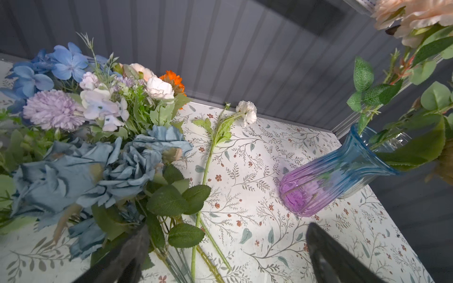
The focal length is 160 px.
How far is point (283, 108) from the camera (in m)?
0.631
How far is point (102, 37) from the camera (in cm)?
37.5
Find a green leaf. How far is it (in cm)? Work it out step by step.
Position in the image: (186, 236)
Endpoints: (168, 235), (204, 235)
Span in pixels = 204 − 168 = 36 px
Actual span ≈ 4.8 cm
Distance = focal length × actual span ÷ span in pixels = 160 × 4.8 ÷ 36 = 21.3 cm
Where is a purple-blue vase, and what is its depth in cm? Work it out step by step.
Position in the image: (320, 181)
Endpoints: (284, 203), (371, 151)
Span in pixels = √((371 − 284)² + (203 − 151)²) = 101 px
Actual span ≈ 20.5 cm
Distance = focal length × actual span ÷ span in pixels = 160 × 20.5 ÷ 101 = 32.5 cm
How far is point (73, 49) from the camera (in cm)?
27.4
